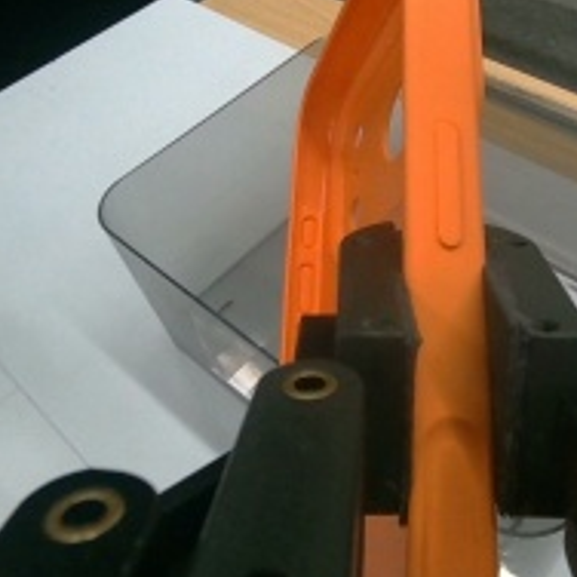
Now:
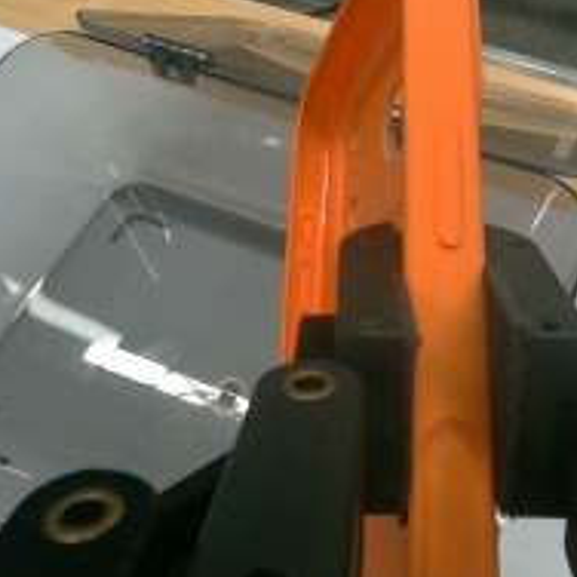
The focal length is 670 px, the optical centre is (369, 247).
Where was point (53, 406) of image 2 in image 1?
[274, 312]
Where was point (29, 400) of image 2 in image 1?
[256, 304]
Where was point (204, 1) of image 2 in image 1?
hidden
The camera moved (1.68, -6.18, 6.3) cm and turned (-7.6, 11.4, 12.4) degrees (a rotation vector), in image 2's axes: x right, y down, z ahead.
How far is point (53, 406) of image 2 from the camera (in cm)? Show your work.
In image 1: (274, 312)
Lens distortion: small
Without the rotation = (274, 312) rotated by (7.6, -11.4, -12.4) degrees = (142, 259)
Shift in y = 259 - 406 = -147 px
Pixels from centre = 259 - 247 = 12 px
Depth = (focal length * move down - pixels from centre * move ahead) / shift = (670 * (-6.18) - 12 * 6.3) / (-147) = (-4140.6 - 75.6) / (-147) = -4216.2 / (-147) = 28.7 cm
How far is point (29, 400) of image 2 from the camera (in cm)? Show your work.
In image 1: (256, 304)
Lens distortion: small
Without the rotation = (256, 304) rotated by (7.6, -11.4, -12.4) degrees = (120, 255)
Shift in y = 255 - 400 = -145 px
Pixels from centre = 255 - 247 = 8 px
Depth = (focal length * move down - pixels from centre * move ahead) / shift = (670 * (-6.18) - 8 * 6.3) / (-145) = (-4140.6 - 50.4) / (-145) = -4191 / (-145) = 28.9 cm
